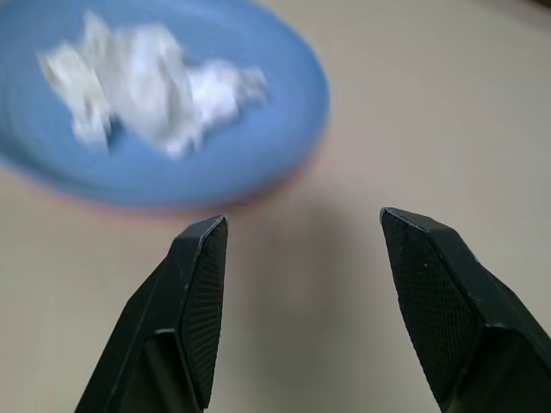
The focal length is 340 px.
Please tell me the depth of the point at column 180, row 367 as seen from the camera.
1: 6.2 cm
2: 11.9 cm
1: 6.2 cm
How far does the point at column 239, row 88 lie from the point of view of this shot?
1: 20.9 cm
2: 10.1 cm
1: 20.9 cm
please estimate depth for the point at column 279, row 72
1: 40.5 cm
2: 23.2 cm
2: 23.2 cm
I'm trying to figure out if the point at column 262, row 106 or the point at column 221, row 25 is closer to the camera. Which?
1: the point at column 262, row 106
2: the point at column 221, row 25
1: the point at column 262, row 106
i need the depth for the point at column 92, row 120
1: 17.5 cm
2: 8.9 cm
1: 17.5 cm
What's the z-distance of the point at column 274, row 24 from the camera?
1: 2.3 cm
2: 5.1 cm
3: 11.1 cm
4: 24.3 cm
4: 24.3 cm
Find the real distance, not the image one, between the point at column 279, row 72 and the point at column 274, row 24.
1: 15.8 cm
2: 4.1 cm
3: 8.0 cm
2: 4.1 cm
